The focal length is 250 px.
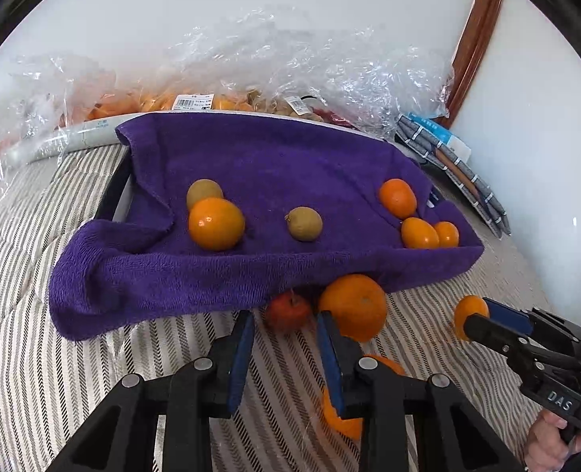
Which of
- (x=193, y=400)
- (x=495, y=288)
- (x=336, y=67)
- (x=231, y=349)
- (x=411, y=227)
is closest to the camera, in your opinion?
(x=193, y=400)

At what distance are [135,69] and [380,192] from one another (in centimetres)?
40.1

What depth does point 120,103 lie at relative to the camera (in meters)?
0.255

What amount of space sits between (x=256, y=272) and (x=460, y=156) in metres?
0.518

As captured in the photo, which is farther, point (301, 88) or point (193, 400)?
point (301, 88)

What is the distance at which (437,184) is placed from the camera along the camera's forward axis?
1.277 ft

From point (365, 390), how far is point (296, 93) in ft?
1.251

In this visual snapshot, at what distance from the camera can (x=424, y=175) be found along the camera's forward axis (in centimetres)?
27.9

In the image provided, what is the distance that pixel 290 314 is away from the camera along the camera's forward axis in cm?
12.1

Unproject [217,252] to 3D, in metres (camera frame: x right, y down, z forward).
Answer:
(-0.045, 0.010, 0.146)

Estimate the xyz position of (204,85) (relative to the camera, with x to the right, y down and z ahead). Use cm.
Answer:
(-12.6, -22.6, 30.0)

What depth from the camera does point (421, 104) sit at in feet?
1.024

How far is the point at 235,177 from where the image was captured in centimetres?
21.2

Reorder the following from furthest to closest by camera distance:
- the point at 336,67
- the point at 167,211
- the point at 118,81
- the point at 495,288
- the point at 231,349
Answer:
1. the point at 336,67
2. the point at 118,81
3. the point at 495,288
4. the point at 167,211
5. the point at 231,349

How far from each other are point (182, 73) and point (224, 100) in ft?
0.315

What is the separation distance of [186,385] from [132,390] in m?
0.020

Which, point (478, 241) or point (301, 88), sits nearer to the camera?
point (478, 241)

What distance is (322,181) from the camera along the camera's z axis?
0.800 feet

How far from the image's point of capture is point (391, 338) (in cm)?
14.3

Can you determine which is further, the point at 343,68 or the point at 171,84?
the point at 343,68

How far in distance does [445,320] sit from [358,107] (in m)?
0.331

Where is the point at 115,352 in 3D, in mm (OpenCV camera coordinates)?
(-91, 59, 93)

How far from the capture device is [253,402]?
9.8 centimetres
